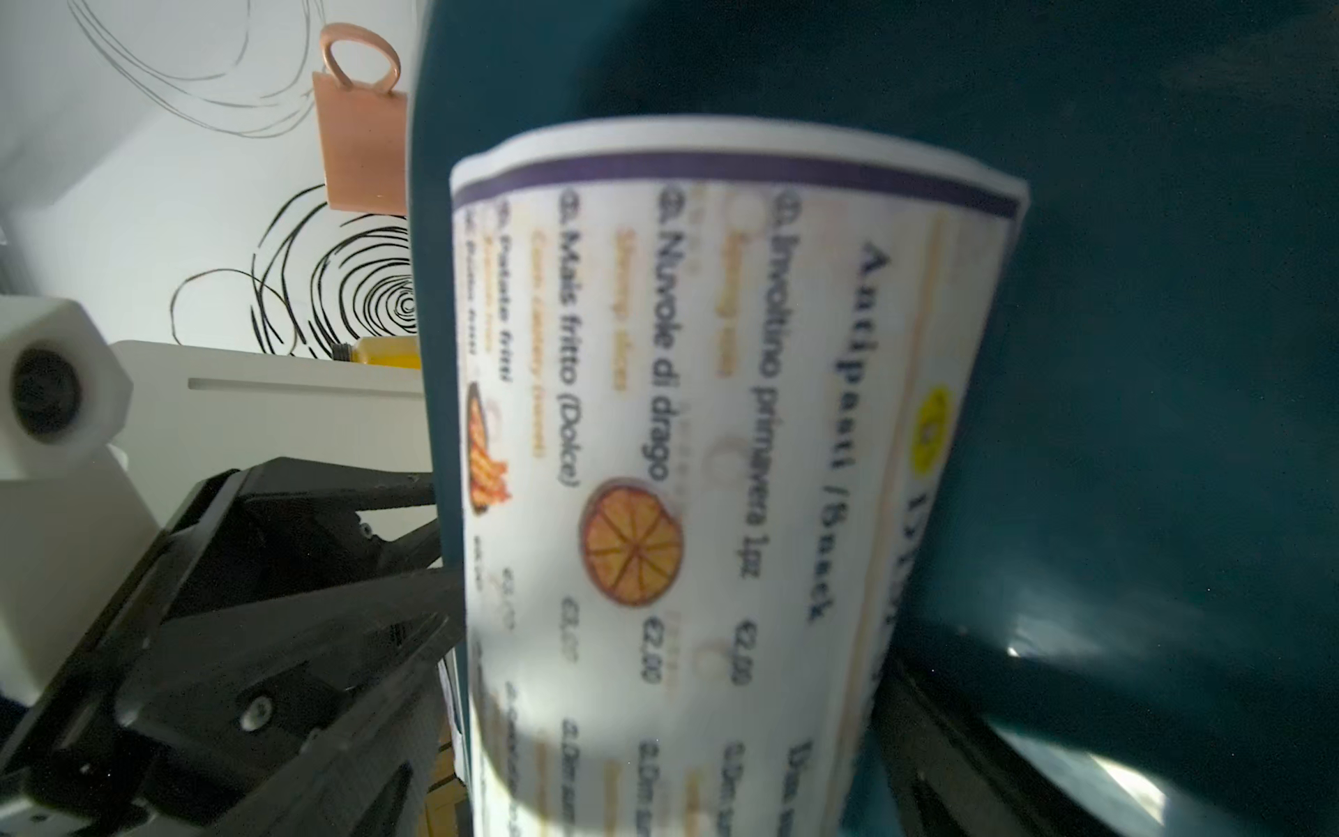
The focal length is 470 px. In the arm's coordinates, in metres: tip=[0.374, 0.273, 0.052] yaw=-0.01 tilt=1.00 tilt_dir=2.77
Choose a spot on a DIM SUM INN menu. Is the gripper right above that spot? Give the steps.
DIM SUM INN menu: pixel (727, 286)
Going straight down, the gripper lands at: (659, 684)
Offset right in the image ≈ 0.028 m
Offset up in the image ≈ 0.070 m
Image right, in the arm's axes = (cos(yaw), sin(yaw)) = (cos(-0.01), sin(-0.01)) = (1.000, -0.010)
Image up, in the arm's axes = (-sin(yaw), cos(yaw)) = (0.010, 1.000)
Move = offset right × image right + offset up × image up = 0.028 × (1.000, -0.010) + 0.070 × (0.010, 1.000) = (0.029, 0.070) m
Goal = tip + move = (0.374, 0.273) + (0.029, 0.070) = (0.403, 0.343) m
Distance to move = √(0.029² + 0.070²) = 0.076 m
Lined up (within 0.02 m)? 0.076 ≥ 0.02, so no
